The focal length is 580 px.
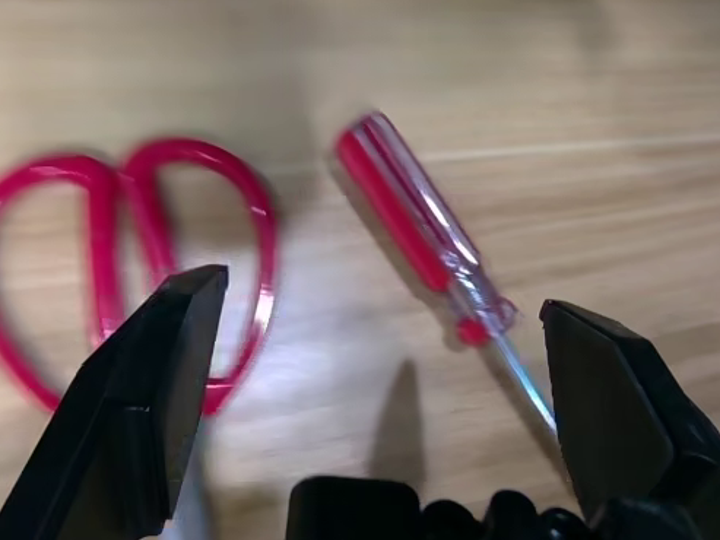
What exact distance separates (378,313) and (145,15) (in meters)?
0.13

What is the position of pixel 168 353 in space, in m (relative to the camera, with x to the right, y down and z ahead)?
(-0.029, 0.013, 0.087)

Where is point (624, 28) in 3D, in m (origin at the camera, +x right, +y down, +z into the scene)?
(0.107, -0.098, 0.234)

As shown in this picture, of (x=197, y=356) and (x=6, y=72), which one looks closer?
(x=197, y=356)

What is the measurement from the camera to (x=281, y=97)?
20.1cm

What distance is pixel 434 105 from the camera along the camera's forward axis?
211 mm

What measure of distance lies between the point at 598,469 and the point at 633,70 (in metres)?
0.19

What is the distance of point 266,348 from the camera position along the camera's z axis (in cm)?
18.0

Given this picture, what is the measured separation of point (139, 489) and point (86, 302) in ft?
0.35

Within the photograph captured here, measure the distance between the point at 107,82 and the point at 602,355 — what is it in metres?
0.17

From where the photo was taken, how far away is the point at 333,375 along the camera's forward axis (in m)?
0.18

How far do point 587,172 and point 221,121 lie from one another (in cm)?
13.3

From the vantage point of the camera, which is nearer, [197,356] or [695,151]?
[197,356]

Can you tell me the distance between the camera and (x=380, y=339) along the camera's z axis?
0.19 meters

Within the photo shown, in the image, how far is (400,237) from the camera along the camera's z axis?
0.19 meters

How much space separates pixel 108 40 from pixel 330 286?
0.11m

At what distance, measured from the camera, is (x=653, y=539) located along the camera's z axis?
62 mm

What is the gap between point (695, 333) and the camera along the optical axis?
0.21 metres

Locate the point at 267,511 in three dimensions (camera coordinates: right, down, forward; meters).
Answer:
(-0.027, 0.071, 0.168)

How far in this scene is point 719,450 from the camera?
0.256ft

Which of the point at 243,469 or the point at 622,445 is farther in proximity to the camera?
the point at 243,469
